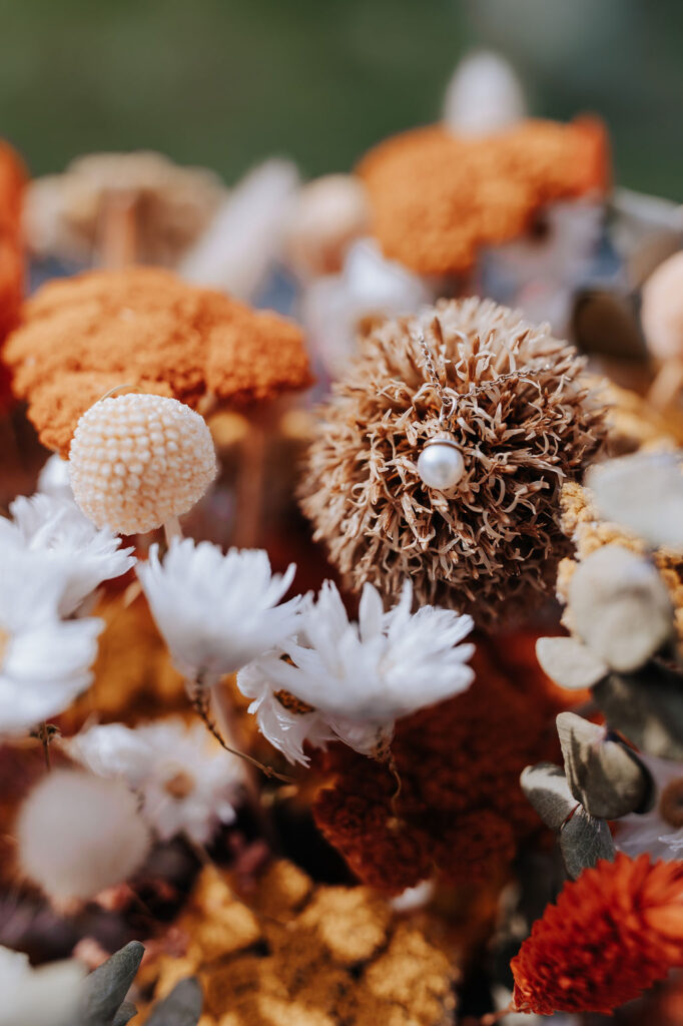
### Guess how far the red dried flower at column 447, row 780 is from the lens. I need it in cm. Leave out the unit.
12.6

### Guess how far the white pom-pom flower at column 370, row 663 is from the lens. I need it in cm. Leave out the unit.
9.8

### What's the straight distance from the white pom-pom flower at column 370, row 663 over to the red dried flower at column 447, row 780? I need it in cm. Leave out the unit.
3.6

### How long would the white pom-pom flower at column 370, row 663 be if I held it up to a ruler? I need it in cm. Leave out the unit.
2.6

